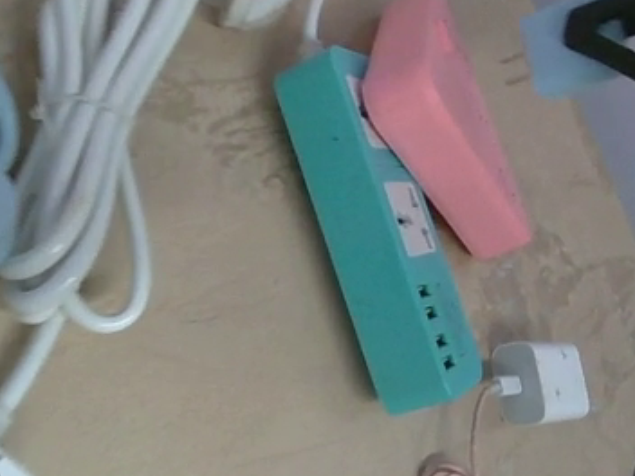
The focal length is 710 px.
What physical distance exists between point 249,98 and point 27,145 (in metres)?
0.108

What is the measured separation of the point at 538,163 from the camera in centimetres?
46.7

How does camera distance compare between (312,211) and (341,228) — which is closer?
(341,228)

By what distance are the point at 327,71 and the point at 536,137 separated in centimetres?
22.6

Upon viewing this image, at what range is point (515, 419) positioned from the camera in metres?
0.361

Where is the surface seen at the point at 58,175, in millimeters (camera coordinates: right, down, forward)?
(-80, -19, 216)

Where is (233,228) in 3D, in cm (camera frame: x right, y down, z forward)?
(-3.5, -0.4, 29.4)

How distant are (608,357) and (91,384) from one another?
341mm

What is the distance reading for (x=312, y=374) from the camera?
0.977 feet

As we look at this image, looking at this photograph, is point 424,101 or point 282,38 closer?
point 424,101

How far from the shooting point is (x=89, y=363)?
23.8 centimetres

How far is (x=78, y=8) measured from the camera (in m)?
0.245

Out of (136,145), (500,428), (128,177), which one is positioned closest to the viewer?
(128,177)

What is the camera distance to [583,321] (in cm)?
44.6

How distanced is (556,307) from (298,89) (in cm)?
22.5

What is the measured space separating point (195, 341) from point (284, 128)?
114 millimetres

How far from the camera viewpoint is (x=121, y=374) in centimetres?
24.4

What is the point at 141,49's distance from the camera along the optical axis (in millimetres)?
246

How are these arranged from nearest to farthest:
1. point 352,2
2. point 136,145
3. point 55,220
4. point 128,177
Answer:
point 55,220 < point 128,177 < point 136,145 < point 352,2

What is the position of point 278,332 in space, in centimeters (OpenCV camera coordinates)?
(-1.6, 3.9, 29.3)

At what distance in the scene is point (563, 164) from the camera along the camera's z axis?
1.599ft

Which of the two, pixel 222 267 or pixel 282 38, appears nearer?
pixel 222 267

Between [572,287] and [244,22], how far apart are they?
0.888 feet
